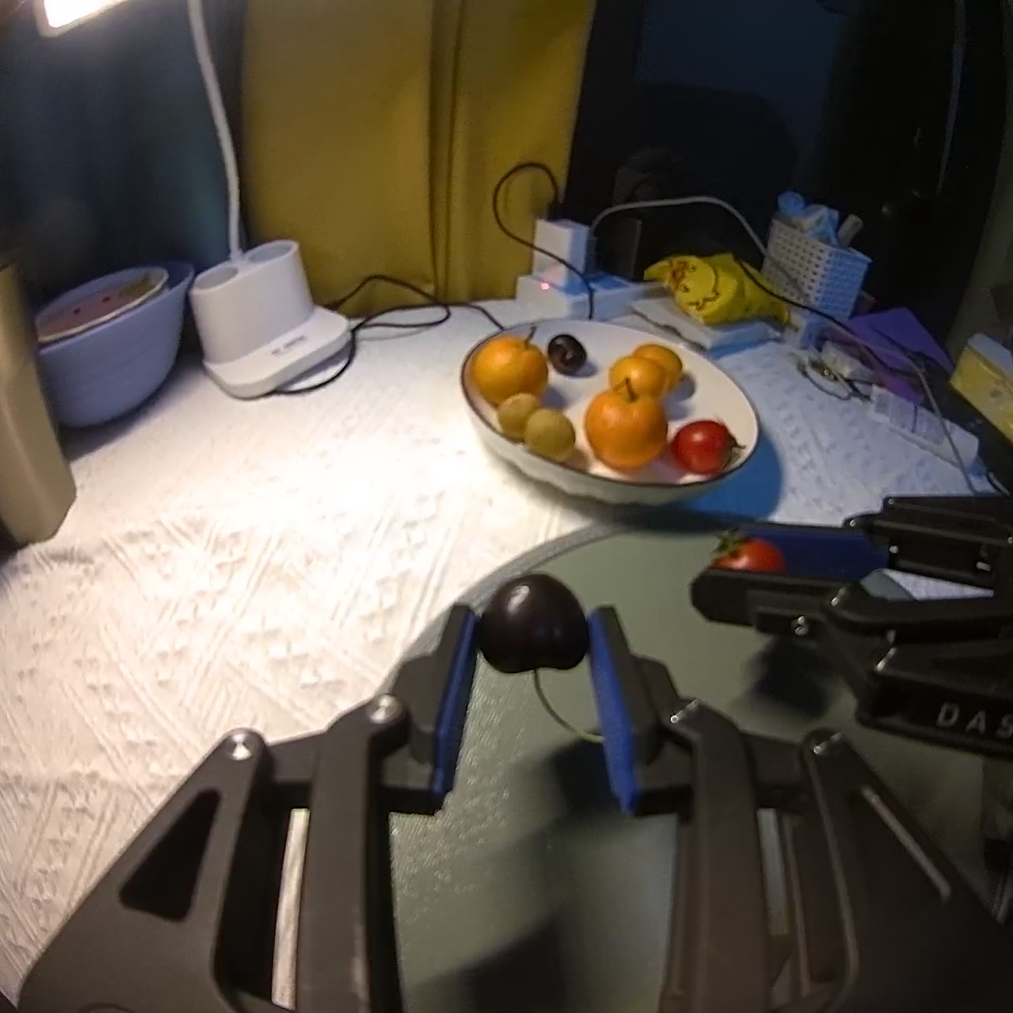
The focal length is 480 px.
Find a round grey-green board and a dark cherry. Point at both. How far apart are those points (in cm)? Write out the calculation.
Round grey-green board: at (531, 898), depth ~ 10.8 cm
Dark cherry: at (531, 624), depth ~ 11.0 cm
Gap across the image ~ 9.1 cm
Depth gap = 11.0 - 10.8 = 0.2 cm
Total distance = sqrt(gap across the image**2 + depth gap**2) = sqrt(9.1**2 + 0.2**2) = 9.1 cm
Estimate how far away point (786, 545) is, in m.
0.148
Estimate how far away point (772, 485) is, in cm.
26.2
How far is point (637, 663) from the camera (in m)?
0.097
